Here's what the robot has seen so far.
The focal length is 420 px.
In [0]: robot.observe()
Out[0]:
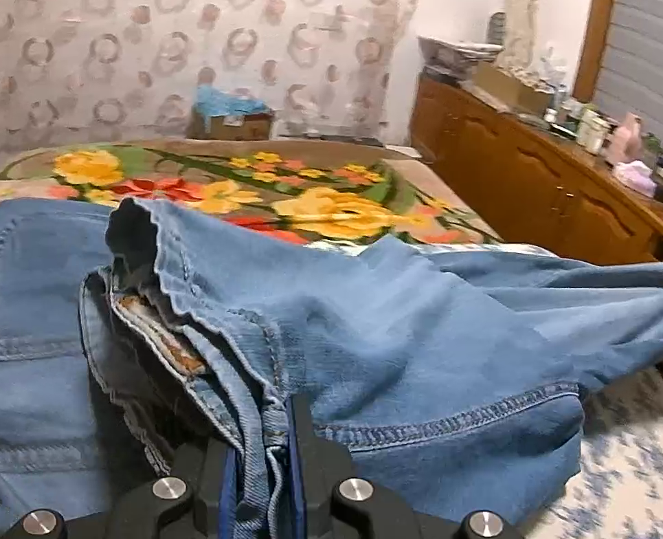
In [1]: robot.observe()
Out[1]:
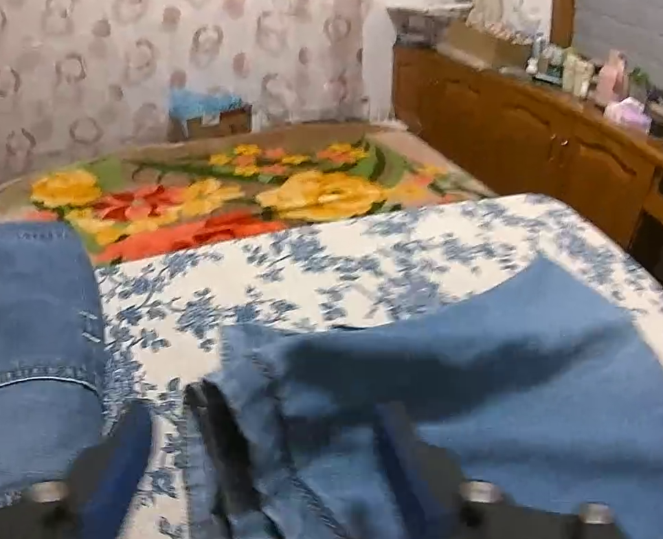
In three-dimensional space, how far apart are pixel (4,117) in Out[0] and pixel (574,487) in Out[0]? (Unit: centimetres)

223.4

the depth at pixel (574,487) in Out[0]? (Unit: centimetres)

24.3

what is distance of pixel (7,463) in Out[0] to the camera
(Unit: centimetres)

14.0

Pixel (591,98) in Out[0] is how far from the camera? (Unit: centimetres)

159.6

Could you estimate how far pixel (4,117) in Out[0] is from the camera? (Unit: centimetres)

144.6

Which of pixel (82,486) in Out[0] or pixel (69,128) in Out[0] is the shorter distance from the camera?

pixel (82,486) in Out[0]

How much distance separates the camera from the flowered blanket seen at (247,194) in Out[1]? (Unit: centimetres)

98.7

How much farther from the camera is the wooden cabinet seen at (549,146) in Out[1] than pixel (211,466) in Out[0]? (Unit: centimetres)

126.3

